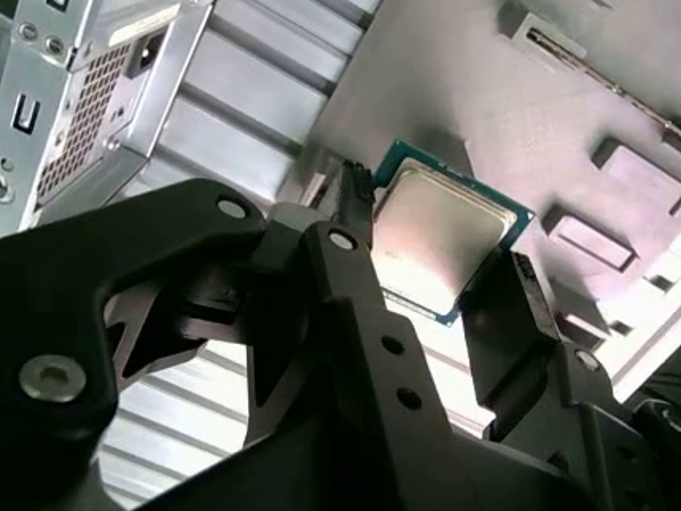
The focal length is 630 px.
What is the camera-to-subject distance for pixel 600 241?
0.360 meters

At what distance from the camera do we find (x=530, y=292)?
141 millimetres

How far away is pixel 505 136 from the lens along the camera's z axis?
1.129 ft

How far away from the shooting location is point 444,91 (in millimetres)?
336

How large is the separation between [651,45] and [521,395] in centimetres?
26.4

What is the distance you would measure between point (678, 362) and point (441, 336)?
1246 mm

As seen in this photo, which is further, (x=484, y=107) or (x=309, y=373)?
(x=484, y=107)

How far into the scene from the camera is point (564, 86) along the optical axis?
32.9cm

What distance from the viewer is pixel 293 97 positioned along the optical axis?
349 millimetres

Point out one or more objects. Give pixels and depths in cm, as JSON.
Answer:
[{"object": "cpu", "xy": [447, 231], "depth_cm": 14.5}]

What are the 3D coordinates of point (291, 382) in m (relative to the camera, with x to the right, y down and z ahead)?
(-0.008, 0.020, 0.100)

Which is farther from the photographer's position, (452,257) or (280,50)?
(280,50)

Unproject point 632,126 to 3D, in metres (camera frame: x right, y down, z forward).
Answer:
(0.160, -0.071, 0.336)

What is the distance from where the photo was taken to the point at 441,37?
1.063 feet

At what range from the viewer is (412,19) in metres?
0.321

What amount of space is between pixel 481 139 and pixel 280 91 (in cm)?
11.2

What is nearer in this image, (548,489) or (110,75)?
(548,489)

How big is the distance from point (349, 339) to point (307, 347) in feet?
0.042
